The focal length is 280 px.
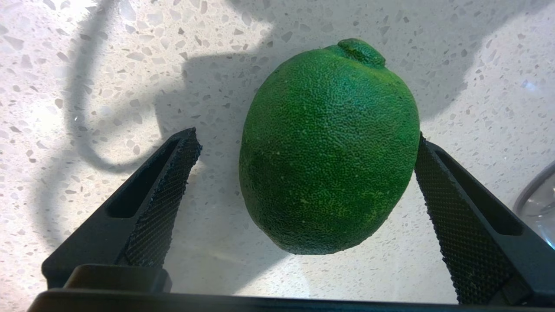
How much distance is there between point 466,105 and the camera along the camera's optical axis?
155mm

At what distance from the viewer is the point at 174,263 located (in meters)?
0.18

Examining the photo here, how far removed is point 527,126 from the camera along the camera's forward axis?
180 mm

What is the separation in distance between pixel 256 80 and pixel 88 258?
8.3 cm

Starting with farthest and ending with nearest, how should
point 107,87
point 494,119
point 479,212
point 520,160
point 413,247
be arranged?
point 413,247
point 520,160
point 494,119
point 107,87
point 479,212

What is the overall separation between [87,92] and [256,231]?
0.387 feet

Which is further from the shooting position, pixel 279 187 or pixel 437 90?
pixel 437 90

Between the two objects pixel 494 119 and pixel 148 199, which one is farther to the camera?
pixel 494 119

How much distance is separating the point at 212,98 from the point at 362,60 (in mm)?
61

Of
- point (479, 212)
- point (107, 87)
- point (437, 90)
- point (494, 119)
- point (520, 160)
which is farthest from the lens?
point (520, 160)

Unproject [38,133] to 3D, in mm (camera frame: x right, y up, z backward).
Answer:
(-93, 9, -109)

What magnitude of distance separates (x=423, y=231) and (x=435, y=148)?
14.8cm

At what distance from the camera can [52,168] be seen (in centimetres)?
11.9

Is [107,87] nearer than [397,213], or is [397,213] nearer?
[107,87]

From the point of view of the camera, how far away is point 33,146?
11.1 centimetres

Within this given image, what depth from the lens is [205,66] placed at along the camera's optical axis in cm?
10.8

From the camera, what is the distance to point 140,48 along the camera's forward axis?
9.9 centimetres

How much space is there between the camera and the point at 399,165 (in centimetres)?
8.7

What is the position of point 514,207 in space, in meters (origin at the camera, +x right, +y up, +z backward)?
(0.207, -0.045, -0.242)

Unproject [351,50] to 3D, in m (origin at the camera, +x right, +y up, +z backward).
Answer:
(0.024, 0.034, -0.091)

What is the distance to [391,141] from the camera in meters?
0.08

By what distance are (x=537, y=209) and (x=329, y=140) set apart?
260 millimetres
